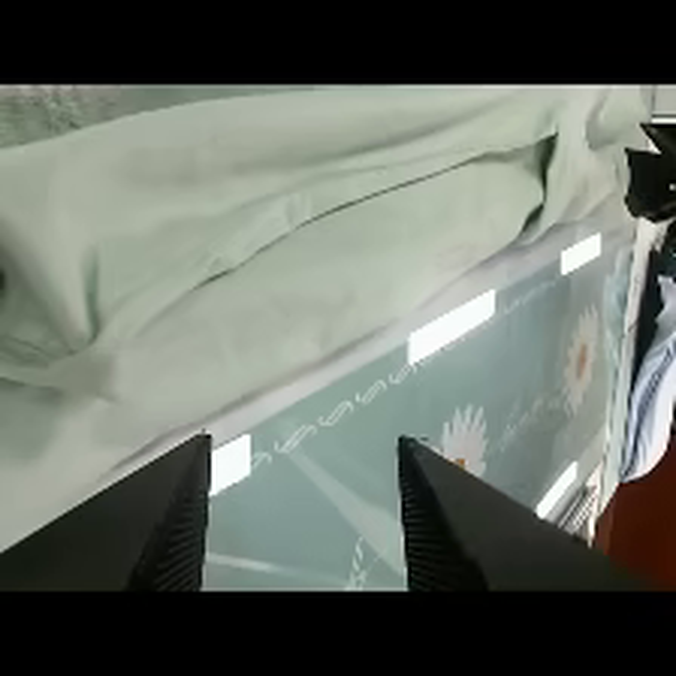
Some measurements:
The depth of the point at (288, 312) is 0.32 m.
The photo places the point at (128, 206) at a depth of 0.24 m.
The point at (110, 348) and the point at (387, 318) sit about 0.19 m from each other.
The depth of the point at (110, 348) is 0.24 m.
The straight-line distance between the point at (288, 312) and the point at (197, 158) is 0.09 m.
Checking the point at (387, 318) against the point at (653, 369), the one with less depth is the point at (387, 318).
In this image, the depth of the point at (514, 384) is roughly 0.58 m.
Measured point to point, the point at (653, 369) and the point at (128, 206) are 0.97 m apart.
